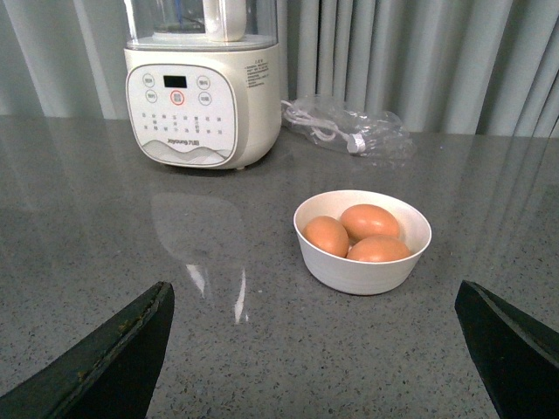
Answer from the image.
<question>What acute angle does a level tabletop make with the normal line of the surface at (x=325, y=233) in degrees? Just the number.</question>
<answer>76</answer>
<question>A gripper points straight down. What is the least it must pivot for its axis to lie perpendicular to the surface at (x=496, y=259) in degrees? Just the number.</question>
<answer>0</answer>
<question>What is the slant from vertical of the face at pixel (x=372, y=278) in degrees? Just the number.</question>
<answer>17</answer>
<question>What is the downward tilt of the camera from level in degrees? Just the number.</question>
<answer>30</answer>
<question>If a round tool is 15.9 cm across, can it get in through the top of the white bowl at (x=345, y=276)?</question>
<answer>No.</answer>
